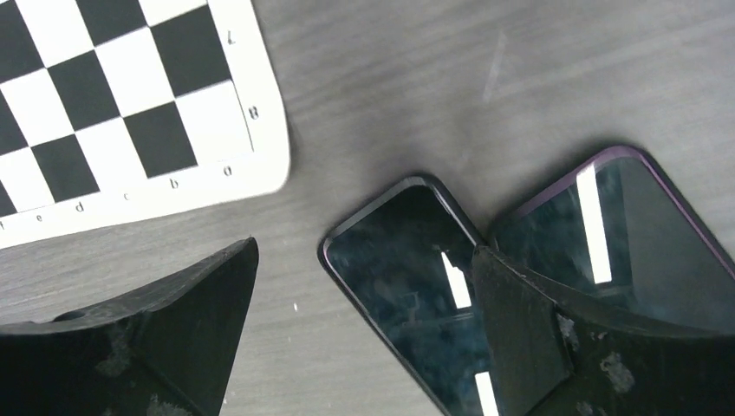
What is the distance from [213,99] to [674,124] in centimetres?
21.2

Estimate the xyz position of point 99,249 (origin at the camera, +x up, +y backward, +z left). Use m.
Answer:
(-0.026, -0.243, 0.177)

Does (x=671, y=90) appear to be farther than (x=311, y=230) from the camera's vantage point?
No

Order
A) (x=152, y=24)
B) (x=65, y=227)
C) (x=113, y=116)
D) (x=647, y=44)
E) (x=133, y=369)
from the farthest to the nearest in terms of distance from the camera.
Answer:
(x=65, y=227)
(x=113, y=116)
(x=152, y=24)
(x=647, y=44)
(x=133, y=369)

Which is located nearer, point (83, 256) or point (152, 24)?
point (152, 24)

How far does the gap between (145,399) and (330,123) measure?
138mm

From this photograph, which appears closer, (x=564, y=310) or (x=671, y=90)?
(x=564, y=310)

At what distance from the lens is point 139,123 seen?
0.207m

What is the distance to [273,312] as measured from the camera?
228 millimetres

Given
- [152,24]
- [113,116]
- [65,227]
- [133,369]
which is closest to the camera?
[133,369]

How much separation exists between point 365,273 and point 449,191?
0.060 m

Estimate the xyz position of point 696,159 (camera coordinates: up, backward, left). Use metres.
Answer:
(0.021, -0.156, -0.138)

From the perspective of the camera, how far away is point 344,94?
0.588 ft

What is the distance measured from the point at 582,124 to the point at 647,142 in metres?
0.027

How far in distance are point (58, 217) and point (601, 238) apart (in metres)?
0.314

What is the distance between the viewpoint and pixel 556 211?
0.165m

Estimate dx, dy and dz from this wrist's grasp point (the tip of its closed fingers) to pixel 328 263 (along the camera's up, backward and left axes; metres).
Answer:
(-0.012, -0.049, 0.019)

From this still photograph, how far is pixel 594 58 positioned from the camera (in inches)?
6.03

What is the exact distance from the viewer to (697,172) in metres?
0.157

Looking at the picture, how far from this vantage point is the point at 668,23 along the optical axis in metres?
0.145

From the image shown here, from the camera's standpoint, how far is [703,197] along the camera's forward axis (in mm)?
160

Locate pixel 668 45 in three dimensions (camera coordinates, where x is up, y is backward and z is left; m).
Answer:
(0.065, -0.147, -0.118)

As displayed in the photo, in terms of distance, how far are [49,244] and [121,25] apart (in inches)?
6.32

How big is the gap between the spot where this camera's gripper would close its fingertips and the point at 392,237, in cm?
3.9

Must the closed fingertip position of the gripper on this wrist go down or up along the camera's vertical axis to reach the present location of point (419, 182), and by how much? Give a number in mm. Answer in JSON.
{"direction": "up", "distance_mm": 29}

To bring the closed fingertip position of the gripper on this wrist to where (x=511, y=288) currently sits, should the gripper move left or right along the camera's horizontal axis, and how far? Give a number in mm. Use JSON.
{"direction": "right", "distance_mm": 44}

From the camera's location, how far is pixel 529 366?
0.096 m
